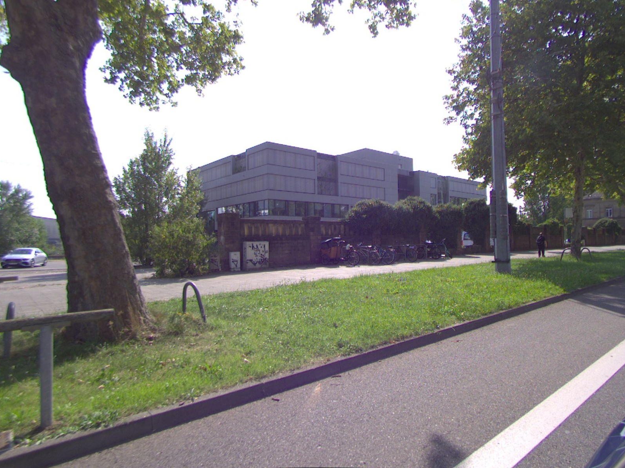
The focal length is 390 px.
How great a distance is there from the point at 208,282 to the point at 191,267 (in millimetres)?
3052

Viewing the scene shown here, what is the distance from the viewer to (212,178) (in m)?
73.0

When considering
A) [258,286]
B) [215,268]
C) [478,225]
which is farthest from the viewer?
[478,225]

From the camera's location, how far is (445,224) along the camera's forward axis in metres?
28.6

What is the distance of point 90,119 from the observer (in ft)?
17.1

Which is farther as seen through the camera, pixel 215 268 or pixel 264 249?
pixel 264 249

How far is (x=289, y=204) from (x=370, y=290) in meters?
55.1

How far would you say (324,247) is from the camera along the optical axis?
64.5 ft

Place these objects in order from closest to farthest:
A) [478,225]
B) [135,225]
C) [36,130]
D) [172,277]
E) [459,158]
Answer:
[36,130]
[172,277]
[459,158]
[135,225]
[478,225]

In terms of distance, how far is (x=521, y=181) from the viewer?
38.4 m

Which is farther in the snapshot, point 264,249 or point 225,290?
point 264,249

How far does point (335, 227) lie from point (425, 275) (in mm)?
8960

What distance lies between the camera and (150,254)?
47.8 feet

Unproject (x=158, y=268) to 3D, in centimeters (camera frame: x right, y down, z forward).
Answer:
(-580, 125, 1479)

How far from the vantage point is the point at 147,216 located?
25942 millimetres

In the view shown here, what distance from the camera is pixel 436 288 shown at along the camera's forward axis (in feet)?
30.2

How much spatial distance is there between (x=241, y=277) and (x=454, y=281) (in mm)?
6972

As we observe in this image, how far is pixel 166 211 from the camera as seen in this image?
27.4m

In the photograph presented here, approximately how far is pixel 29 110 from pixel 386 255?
54.5 feet

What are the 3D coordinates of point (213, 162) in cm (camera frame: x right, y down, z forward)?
(-1854, -1299, 7283)

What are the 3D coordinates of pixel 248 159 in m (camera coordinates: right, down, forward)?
(-10.39, -11.68, 63.42)

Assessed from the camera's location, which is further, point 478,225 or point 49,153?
point 478,225

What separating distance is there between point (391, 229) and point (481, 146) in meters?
7.77
